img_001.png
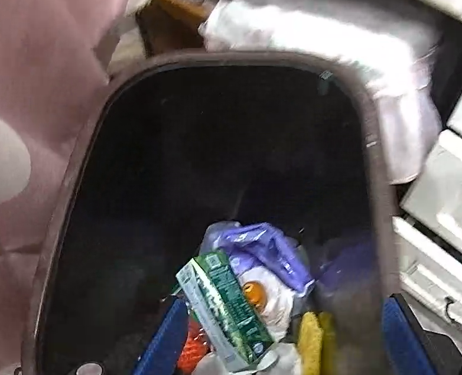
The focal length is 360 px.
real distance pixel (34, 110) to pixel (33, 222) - 7.3 centimeters
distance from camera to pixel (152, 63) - 27.6 centimeters
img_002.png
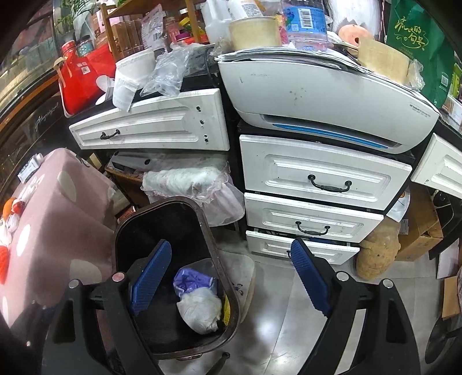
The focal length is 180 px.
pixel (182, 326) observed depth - 37.0 centimeters
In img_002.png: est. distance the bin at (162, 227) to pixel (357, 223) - 52.8 centimeters
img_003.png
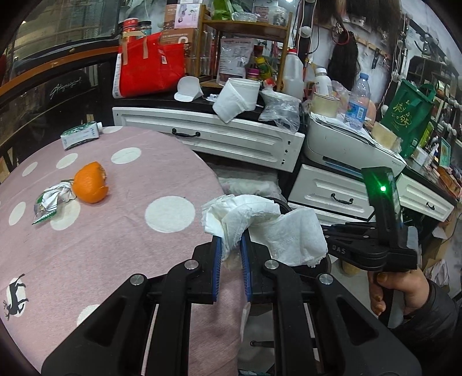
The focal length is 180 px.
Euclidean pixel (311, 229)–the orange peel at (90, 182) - 28.9 centimeters
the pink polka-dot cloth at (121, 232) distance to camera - 19.3 centimeters
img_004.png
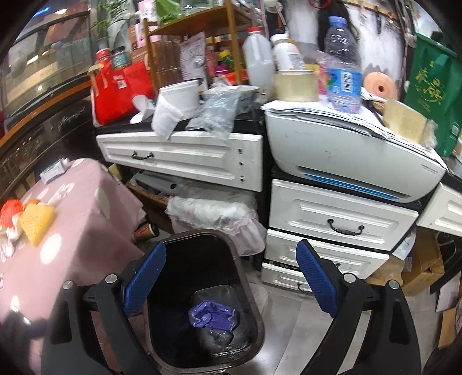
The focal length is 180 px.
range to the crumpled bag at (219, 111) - 30.5 centimeters
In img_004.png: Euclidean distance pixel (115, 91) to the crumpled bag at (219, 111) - 48.4 centimeters
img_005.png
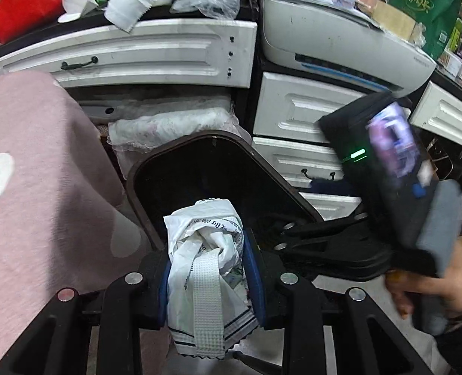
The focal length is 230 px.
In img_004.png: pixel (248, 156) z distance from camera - 37.5 centimeters
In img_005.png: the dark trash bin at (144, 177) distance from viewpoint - 35.0 centimeters
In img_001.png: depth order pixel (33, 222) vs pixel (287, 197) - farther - pixel (287, 197)
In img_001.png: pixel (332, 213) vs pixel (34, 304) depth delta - 14.2 centimeters
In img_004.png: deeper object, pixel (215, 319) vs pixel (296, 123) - pixel (215, 319)
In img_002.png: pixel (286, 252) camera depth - 62.0 centimeters
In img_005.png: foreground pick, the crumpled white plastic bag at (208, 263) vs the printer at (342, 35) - the crumpled white plastic bag
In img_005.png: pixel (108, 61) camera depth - 38.7 centimeters
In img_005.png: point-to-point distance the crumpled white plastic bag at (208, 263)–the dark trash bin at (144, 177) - 29.7 centimeters
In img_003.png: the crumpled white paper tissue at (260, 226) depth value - 12.4 centimeters
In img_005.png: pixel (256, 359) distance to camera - 40.4 centimeters
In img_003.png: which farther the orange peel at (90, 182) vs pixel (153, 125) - pixel (153, 125)
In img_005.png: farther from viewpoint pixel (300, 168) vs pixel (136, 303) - pixel (300, 168)
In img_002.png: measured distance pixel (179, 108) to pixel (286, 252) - 58.6 centimeters
